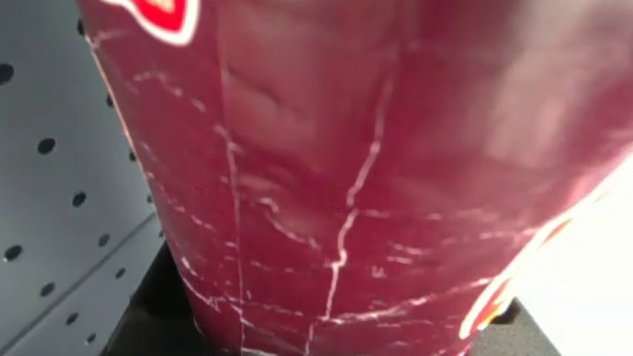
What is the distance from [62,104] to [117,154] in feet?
0.095

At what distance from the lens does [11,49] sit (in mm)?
101

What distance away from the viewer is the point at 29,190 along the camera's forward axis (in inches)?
4.80

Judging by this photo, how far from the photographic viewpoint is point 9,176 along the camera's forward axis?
0.115 meters

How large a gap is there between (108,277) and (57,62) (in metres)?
0.090

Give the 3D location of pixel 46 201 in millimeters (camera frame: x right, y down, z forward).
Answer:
(-79, 7, 129)

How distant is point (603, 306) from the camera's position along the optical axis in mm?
253

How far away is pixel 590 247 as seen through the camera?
0.910 ft

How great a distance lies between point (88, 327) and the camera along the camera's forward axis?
174 mm

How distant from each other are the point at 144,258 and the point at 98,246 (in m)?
0.031

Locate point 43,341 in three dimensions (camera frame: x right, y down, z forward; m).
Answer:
(-0.098, 0.059, 0.154)

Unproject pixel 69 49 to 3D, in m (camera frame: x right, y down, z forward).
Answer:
(-0.063, -0.033, 0.114)

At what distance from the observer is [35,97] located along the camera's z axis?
111mm

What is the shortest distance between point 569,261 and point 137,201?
237mm

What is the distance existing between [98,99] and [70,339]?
9.9 centimetres

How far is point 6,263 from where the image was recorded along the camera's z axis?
0.411 feet

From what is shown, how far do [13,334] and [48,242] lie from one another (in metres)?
0.036

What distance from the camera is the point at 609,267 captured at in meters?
0.270
